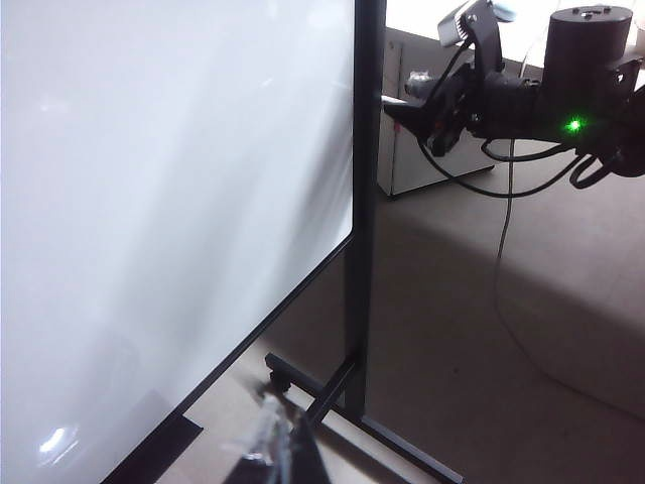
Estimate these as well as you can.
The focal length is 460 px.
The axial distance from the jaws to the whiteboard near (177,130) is 0.259 m.
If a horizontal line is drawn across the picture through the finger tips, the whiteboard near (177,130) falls above it.
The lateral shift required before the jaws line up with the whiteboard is 0.102 m to the left.
